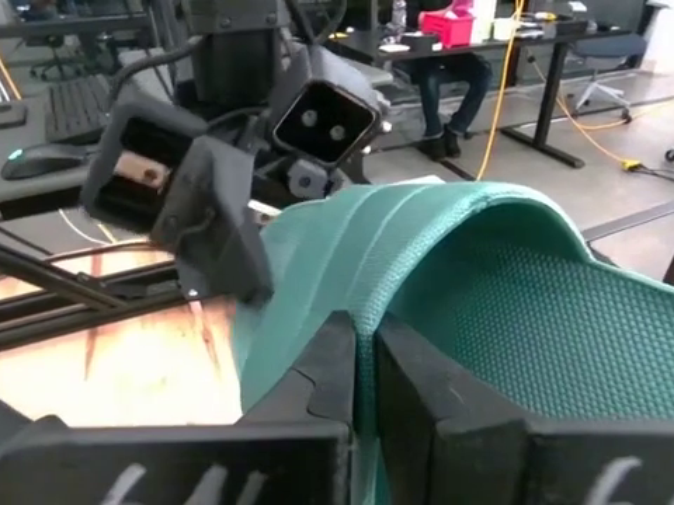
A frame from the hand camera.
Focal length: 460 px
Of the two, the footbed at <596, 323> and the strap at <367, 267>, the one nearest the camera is the strap.
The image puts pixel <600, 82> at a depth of 371.1 centimetres.
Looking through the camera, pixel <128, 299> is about 52.3 centimetres away.
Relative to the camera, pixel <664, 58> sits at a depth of 366.0 centimetres.
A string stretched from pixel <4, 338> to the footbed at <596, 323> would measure 56.5 centimetres.
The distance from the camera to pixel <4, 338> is 48.3 centimetres.
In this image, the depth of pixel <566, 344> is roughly 15.2 centimetres.
